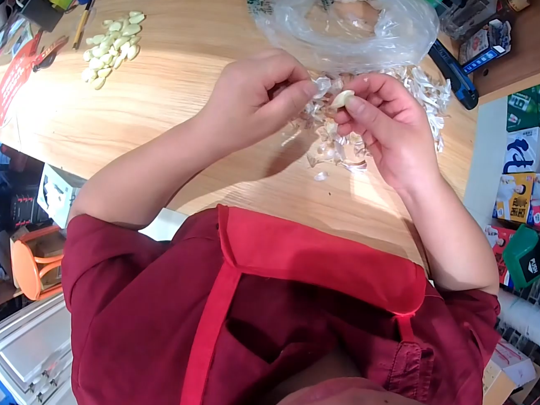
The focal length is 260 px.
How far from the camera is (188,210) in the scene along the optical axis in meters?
0.306

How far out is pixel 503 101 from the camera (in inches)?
36.39

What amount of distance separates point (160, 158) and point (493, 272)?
40.9cm

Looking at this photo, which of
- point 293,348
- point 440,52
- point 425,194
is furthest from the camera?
point 440,52

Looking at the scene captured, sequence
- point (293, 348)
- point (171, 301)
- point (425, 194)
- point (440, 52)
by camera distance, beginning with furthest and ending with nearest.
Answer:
point (440, 52) → point (425, 194) → point (171, 301) → point (293, 348)

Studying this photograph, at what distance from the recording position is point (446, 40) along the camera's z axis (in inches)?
10.47

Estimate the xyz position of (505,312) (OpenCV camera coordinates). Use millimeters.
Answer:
(1095, 527, 729)

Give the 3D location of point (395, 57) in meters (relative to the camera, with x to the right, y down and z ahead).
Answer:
(0.132, -0.164, 0.223)

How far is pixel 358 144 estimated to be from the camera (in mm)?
286

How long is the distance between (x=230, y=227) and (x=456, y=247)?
243 mm

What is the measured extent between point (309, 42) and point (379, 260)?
0.270 metres

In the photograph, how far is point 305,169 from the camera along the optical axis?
29.5cm

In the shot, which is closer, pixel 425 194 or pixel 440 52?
pixel 425 194

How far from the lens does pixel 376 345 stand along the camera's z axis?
0.142 meters

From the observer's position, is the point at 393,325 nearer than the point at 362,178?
Yes

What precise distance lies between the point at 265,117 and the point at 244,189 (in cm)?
11.9

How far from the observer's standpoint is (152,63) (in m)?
0.290

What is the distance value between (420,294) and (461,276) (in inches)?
3.24

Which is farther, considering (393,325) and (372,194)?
(372,194)

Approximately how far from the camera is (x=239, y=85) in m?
0.181

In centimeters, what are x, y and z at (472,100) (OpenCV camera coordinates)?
(27.9, -15.2, 25.3)

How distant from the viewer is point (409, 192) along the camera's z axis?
0.736 feet

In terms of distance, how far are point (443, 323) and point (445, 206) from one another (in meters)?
0.122
